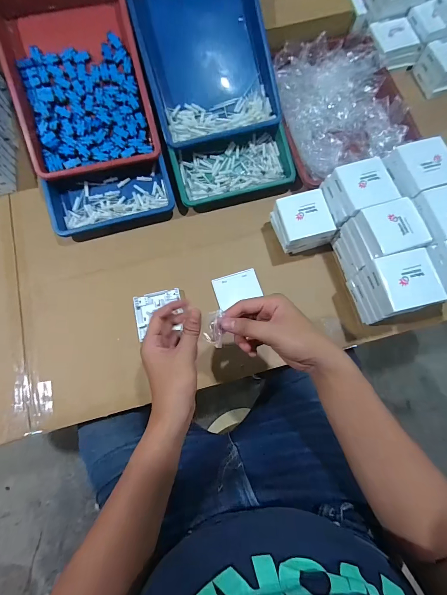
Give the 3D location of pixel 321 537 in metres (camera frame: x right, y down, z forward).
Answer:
(0.107, 0.263, 0.315)

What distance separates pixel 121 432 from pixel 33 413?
6.08 inches

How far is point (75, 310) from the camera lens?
56.3 centimetres

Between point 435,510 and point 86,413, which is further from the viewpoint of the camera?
point 86,413

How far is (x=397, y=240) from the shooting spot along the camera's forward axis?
447mm

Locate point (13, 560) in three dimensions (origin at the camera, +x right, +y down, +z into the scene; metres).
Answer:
(-0.771, 0.967, 1.058)

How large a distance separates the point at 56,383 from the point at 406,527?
0.55 m

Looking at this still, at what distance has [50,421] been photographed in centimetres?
50.0

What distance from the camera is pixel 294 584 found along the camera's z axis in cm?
25.2

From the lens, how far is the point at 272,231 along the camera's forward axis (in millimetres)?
582

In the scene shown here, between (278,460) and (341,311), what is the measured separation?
0.927 feet

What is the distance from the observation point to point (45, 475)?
43.36 inches

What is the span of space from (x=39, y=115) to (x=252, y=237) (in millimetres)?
467

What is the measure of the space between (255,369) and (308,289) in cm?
19.3

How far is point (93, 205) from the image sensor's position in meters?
0.58

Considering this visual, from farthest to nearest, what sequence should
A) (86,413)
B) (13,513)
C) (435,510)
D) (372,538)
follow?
(13,513) → (86,413) → (372,538) → (435,510)

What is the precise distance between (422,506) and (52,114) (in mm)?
819

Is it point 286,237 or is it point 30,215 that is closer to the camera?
point 286,237

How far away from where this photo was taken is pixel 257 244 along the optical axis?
60.9cm

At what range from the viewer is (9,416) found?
497 millimetres

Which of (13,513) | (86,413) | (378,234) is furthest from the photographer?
(13,513)

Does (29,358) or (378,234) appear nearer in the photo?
(378,234)

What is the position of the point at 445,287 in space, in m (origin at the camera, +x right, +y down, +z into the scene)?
(0.325, -0.015, 0.422)
